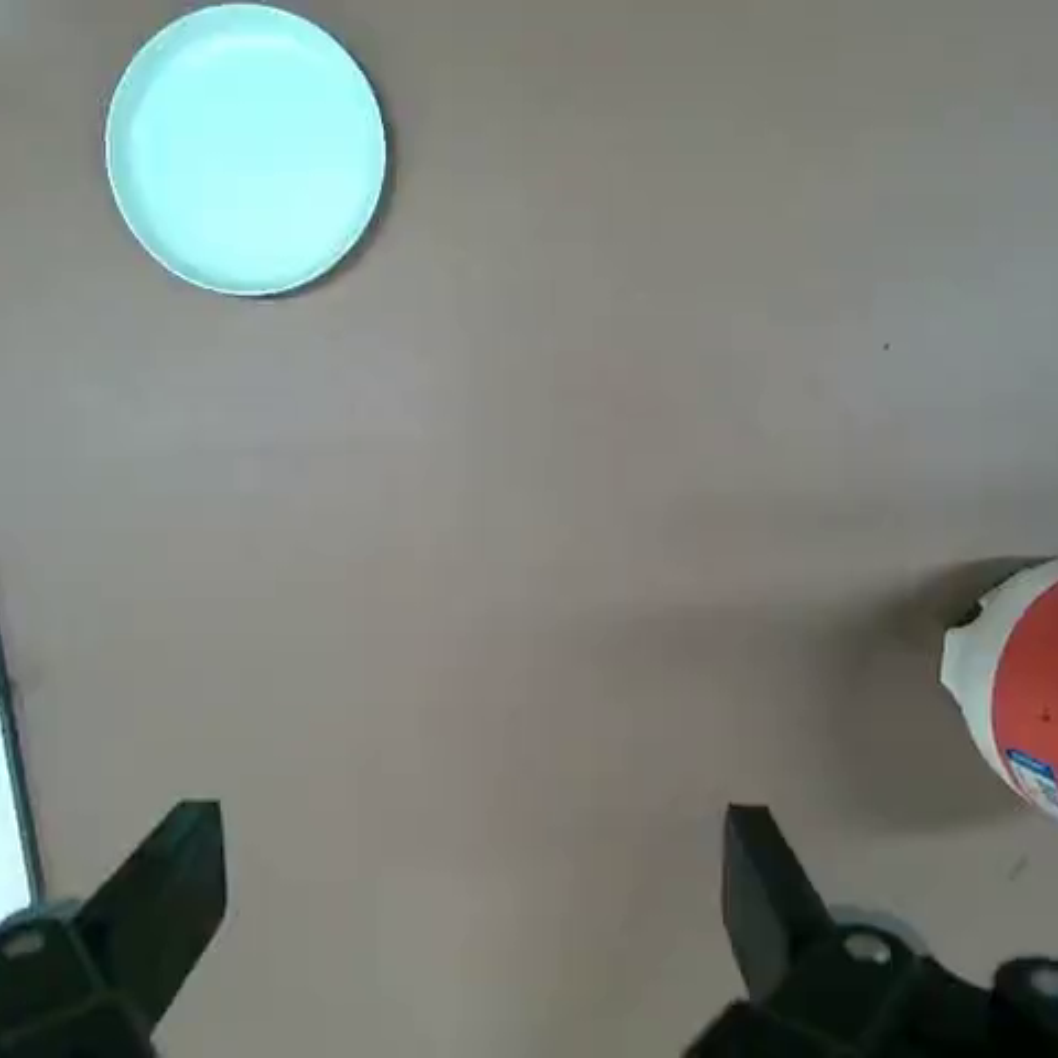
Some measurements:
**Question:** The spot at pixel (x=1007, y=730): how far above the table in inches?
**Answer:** approximately 3.9 in

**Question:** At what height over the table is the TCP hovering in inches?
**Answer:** approximately 17.6 in

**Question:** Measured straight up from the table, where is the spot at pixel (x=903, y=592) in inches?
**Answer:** approximately 0.0 in

